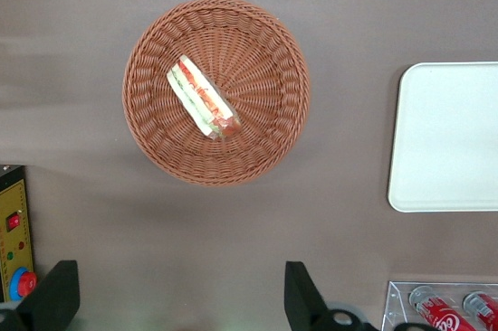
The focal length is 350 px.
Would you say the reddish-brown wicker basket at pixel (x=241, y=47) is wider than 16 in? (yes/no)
No
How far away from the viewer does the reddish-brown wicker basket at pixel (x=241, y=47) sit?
About 0.572 m from the camera.
